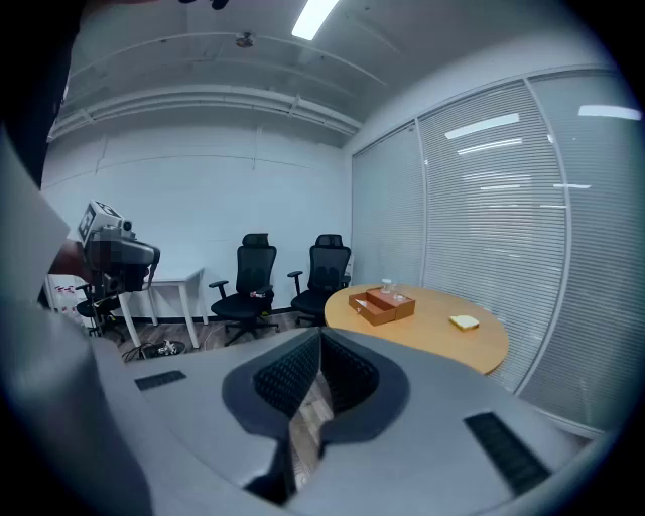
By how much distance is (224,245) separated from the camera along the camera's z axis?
1.687m

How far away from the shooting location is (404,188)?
4.492 ft

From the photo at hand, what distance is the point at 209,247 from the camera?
5.270 feet

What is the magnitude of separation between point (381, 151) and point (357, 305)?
5.869 ft

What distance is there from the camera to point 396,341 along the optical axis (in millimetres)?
497

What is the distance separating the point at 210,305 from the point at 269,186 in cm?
173.6

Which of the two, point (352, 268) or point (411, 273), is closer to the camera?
point (411, 273)

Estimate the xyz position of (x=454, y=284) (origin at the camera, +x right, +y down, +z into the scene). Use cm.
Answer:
(103.3, 24.8, 97.7)

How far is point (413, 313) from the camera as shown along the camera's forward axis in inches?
27.30

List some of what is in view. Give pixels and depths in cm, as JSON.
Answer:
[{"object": "box", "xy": [380, 303], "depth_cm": 74.8}]

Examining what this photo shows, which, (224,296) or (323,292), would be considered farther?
(323,292)

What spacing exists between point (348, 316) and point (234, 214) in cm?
177.9

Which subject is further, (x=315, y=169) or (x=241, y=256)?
(x=315, y=169)

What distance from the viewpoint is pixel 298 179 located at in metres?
2.002

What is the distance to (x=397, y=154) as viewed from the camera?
4.525 feet

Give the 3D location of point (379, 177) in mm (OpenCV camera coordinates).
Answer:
(666, -900, 1647)

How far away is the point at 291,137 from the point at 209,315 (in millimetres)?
2735

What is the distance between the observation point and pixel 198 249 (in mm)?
1547
